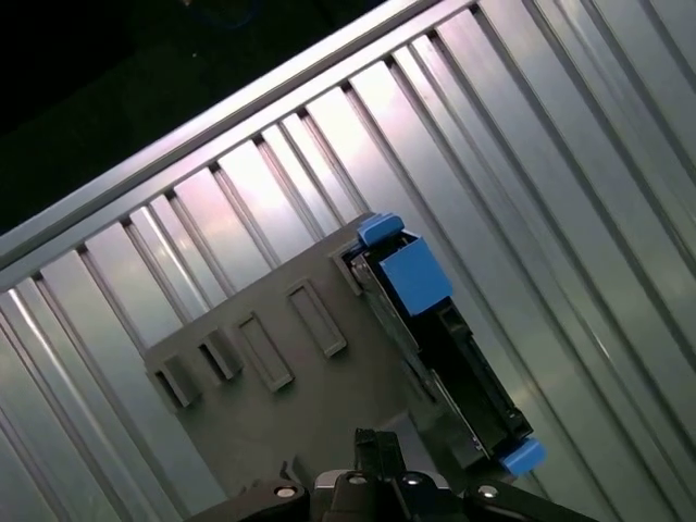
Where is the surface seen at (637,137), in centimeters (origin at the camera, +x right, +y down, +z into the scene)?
(22.5, -10.0, 33.1)

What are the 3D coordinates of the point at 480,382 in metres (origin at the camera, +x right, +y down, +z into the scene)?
(0.054, 0.048, 0.177)

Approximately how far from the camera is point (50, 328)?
1.052 feet

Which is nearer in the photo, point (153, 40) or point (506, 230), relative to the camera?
point (506, 230)

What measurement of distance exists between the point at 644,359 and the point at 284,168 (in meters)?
0.316

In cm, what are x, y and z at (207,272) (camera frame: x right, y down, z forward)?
(-10.7, 0.4, 32.5)

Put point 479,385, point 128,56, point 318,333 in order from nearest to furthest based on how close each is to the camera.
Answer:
point 479,385 → point 318,333 → point 128,56

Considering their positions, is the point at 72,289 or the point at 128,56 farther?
the point at 128,56

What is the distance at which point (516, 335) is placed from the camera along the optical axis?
33.0cm

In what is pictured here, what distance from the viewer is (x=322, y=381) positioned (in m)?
0.319

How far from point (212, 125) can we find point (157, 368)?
0.595 ft

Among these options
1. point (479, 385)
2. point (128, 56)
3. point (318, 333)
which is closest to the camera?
point (479, 385)

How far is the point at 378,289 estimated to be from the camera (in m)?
0.182

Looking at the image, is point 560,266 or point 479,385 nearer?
point 479,385

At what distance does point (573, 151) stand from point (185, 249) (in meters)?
0.308

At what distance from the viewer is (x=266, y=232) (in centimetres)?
32.6

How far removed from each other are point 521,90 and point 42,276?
1.295 feet

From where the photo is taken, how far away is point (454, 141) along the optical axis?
0.330 m

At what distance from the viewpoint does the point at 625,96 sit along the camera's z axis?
33.2 centimetres

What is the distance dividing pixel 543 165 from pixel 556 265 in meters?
0.078

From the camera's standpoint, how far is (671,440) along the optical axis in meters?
0.334

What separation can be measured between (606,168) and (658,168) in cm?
4.1

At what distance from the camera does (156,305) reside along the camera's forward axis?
323 millimetres
